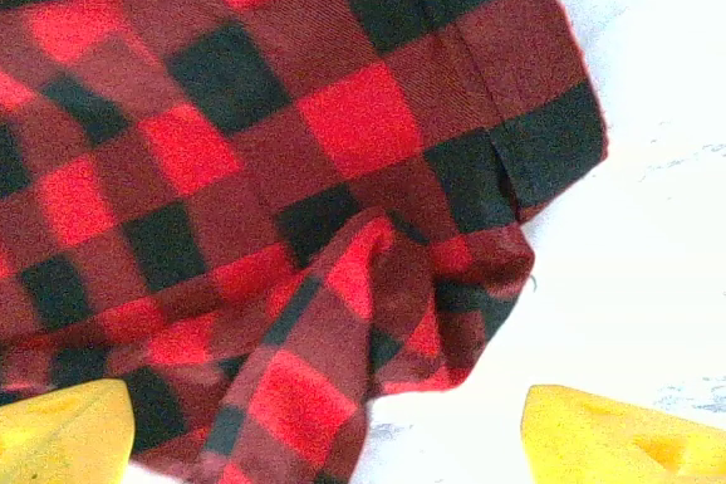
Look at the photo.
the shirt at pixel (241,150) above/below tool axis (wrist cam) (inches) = up: 0.2
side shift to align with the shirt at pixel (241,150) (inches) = left: 1.6
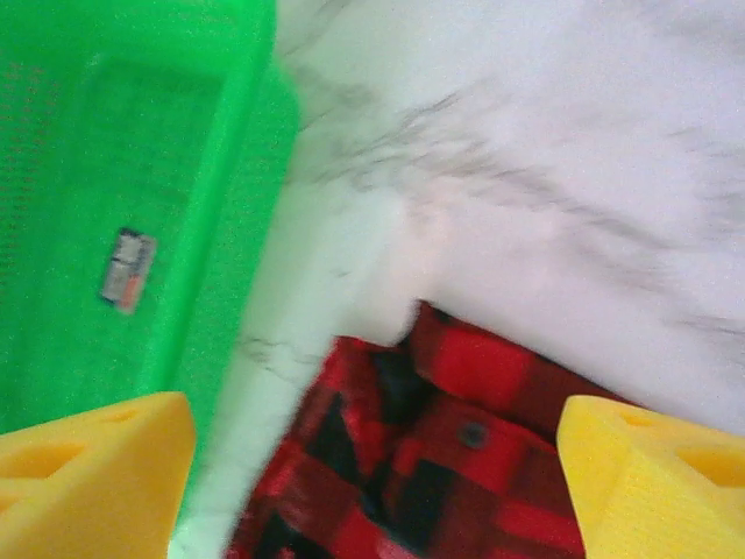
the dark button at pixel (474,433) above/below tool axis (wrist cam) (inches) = down: 3.5
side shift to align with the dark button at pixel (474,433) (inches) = right: 1.7
